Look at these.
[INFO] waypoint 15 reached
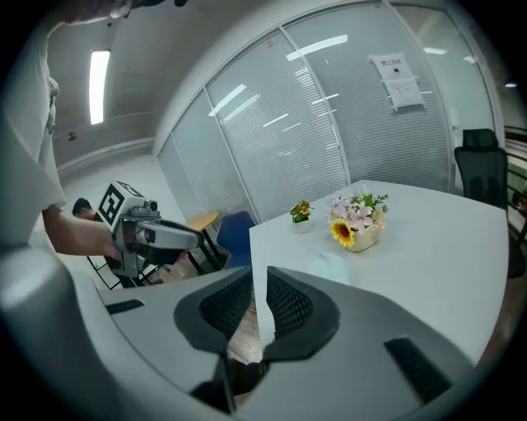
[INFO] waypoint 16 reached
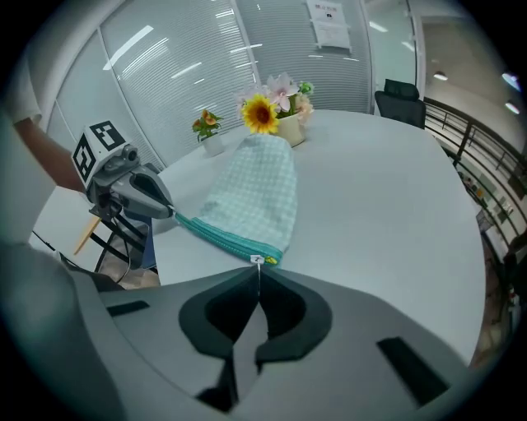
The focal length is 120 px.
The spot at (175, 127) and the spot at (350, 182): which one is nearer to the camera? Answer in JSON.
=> {"estimate": "spot at (350, 182)"}
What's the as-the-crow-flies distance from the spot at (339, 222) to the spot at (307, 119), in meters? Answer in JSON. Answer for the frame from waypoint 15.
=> {"estimate_m": 1.00}
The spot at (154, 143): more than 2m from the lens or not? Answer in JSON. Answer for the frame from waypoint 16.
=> {"estimate": false}
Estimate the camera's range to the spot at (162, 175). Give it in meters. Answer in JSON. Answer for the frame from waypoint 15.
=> {"estimate_m": 2.58}
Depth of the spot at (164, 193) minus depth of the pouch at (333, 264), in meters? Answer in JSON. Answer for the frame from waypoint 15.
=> {"estimate_m": 2.25}
